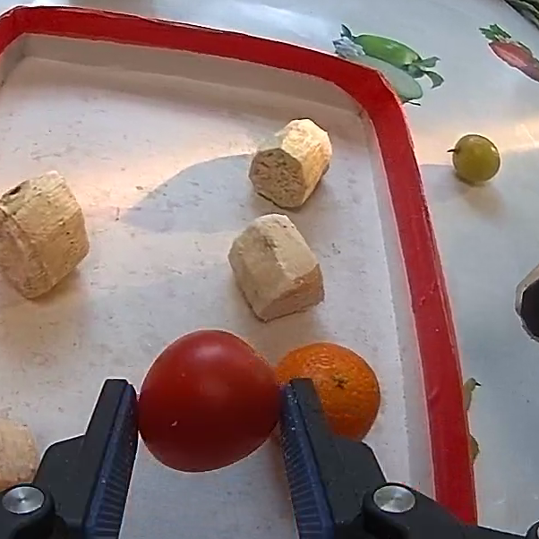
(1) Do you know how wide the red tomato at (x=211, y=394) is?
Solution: In reality, the red tomato at (x=211, y=394) is 0.033 metres wide.
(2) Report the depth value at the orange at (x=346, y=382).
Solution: From the viewpoint of this photo, the orange at (x=346, y=382) is 0.157 metres away.
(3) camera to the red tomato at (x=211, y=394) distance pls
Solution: From where the picture was taken, the red tomato at (x=211, y=394) is about 0.114 metres away.
